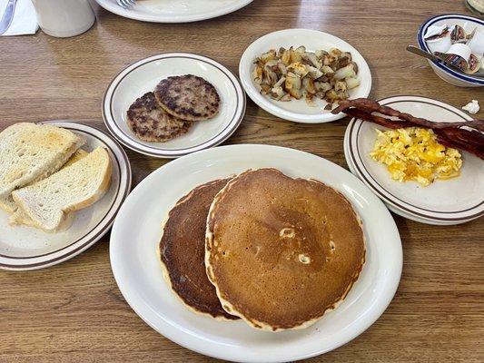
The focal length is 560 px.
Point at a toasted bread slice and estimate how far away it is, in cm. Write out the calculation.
Position in the image: (65, 191)
Edges: (26, 214), (111, 164)
Size in the image = √((111 - 26)² + (214 - 164)²) = 99 px
Physical size ≈ 10.9 cm
Depth = focal length · physical size / size in the image = 560 · 10.9 / 99 = 61.7 cm
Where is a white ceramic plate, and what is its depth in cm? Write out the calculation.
Position in the image: (148, 82)
Edges: (103, 102), (244, 102)
Size in the image = 244 - 103 = 141 px
Physical size ≈ 18.3 cm
Depth = focal length · physical size / size in the image = 560 · 18.3 / 141 = 72.7 cm
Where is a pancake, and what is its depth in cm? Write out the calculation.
Position in the image: (281, 249)
Edges: (216, 196), (343, 298)
Size in the image = √((343 - 216)² + (298 - 196)²) = 163 px
Physical size ≈ 16.5 cm
Depth = focal length · physical size / size in the image = 560 · 16.5 / 163 = 56.7 cm
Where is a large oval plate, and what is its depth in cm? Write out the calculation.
Position in the image: (311, 45)
Edges: (239, 68), (370, 80)
Size in the image = √((370 - 239)² + (80 - 68)²) = 132 px
Physical size ≈ 17.8 cm
Depth = focal length · physical size / size in the image = 560 · 17.8 / 132 = 75.5 cm
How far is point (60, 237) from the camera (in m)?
0.607
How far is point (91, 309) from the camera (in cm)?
57.5
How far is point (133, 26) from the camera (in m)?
0.836
